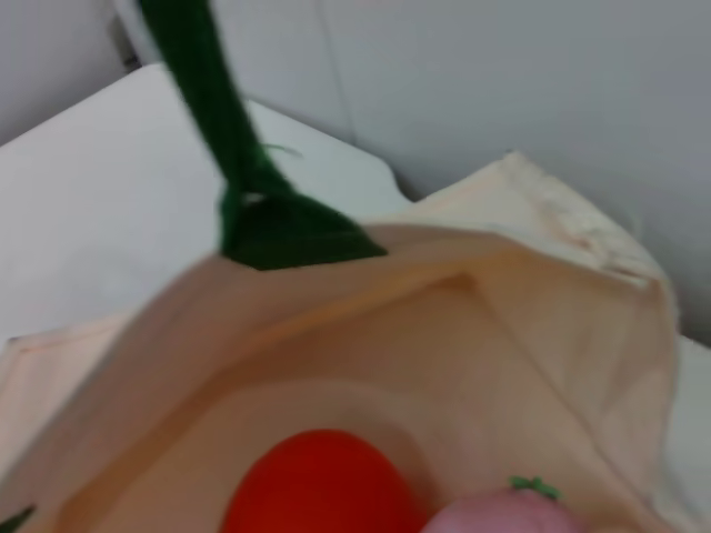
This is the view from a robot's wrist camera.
How far is the spot at (36,83) away from the spot at (114,172)? Use centimeters. Roughly is fine. Digits only. 21
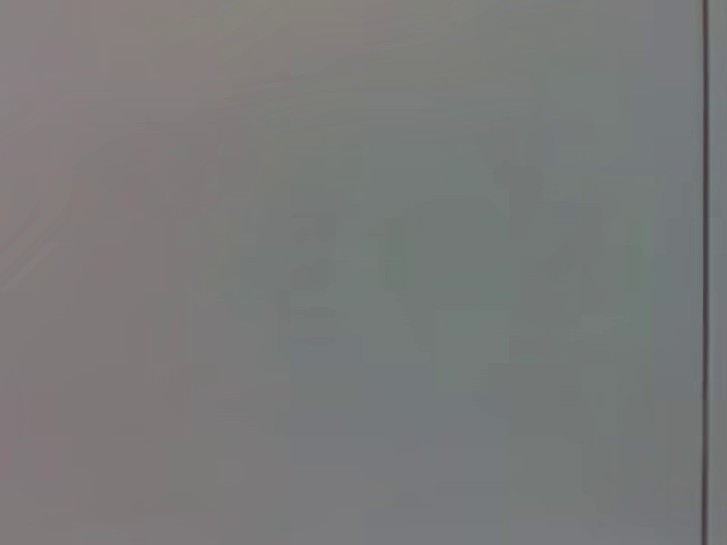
How far is the spot at (239,330) away from the spot at (348,49)? Use centimeters. Roughly is fine. Digits only. 15
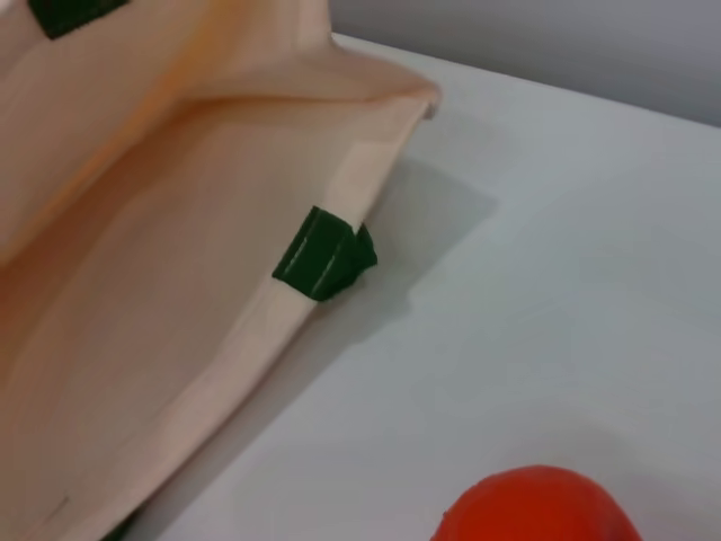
How far is the spot at (352,333) away from the spot at (77,309)? Use centimeters. Roughly is fine. Digits only. 15
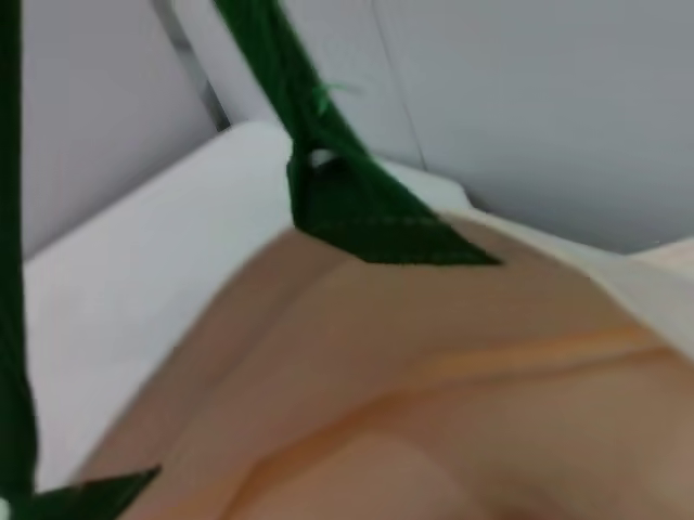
How far is the spot at (504,102) away from the spot at (120,291)? Use centimeters. Roughly is fine. Digits only. 36
